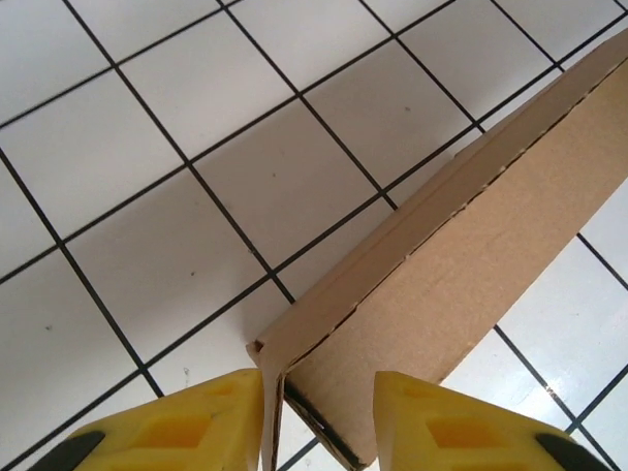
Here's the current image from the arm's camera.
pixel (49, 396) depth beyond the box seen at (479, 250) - 0.097 m
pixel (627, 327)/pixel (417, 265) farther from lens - Pixel (627, 327)
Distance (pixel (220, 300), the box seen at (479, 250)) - 0.175 m
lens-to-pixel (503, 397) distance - 0.264 m
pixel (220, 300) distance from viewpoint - 0.268 m
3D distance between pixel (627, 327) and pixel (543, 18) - 0.268 m
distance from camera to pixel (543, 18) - 0.360 m
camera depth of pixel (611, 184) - 0.159 m
